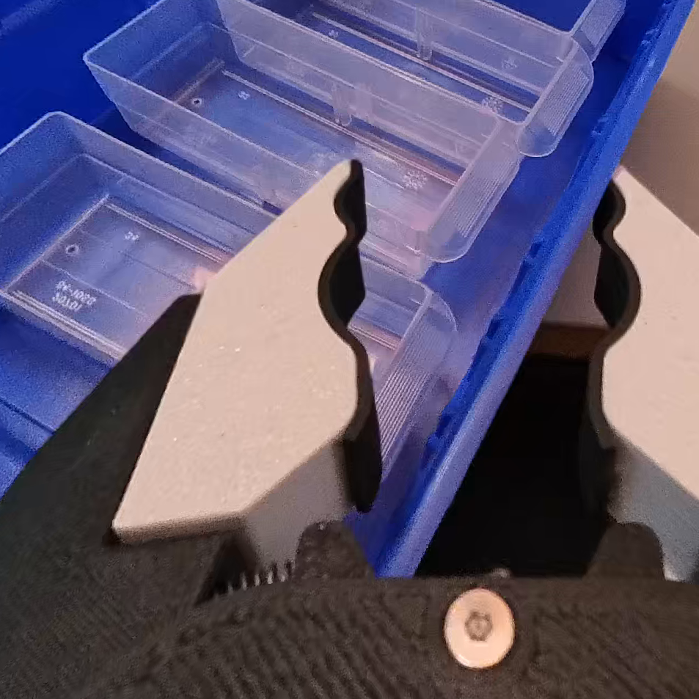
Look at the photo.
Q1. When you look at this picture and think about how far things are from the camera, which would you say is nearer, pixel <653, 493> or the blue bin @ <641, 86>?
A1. pixel <653, 493>

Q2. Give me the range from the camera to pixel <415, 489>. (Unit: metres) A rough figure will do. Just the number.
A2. 0.13

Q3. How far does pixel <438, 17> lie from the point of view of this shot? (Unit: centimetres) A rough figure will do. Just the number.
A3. 23

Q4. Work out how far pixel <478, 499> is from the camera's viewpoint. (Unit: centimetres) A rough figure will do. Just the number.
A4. 23

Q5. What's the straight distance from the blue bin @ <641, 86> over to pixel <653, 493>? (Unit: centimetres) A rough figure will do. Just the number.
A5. 10

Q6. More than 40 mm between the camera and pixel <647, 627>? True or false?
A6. True.

